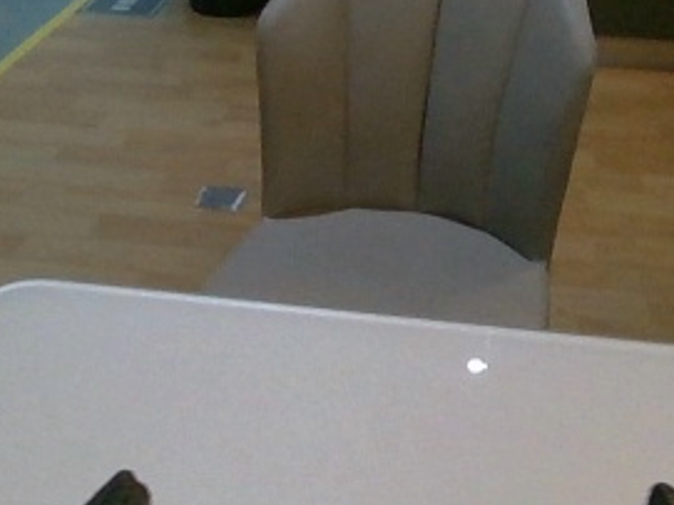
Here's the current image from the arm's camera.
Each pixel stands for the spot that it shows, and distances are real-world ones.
Straight-line distance, pixel <615, 361> to pixel <411, 103>: 28.3 in.
Straight-line distance, pixel <476, 478> to pixel <68, 411>: 11.1 in.
Measured from the camera, pixel <476, 152> is 55.3 in away.
Pixel <411, 103> is at a depth of 55.6 in.
Pixel <615, 361> has a depth from the camera of 30.1 in.
Pixel <476, 478> is at a depth of 25.3 in.
In the comparison between pixel <501, 225> and pixel <68, 411>, the closer to the camera is pixel <68, 411>.
